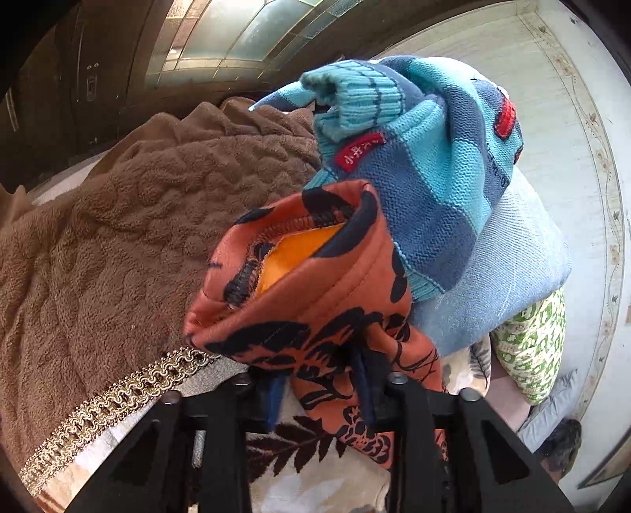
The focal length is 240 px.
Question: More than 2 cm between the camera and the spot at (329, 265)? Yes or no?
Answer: yes

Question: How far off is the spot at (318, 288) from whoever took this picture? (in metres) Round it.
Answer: About 0.06 m from the camera.

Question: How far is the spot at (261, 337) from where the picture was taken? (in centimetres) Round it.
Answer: Its depth is about 7 cm.

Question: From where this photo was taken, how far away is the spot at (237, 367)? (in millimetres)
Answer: It's 148 mm away.

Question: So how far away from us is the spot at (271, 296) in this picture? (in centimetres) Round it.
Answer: 6 cm.

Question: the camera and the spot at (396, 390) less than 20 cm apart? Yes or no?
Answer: yes

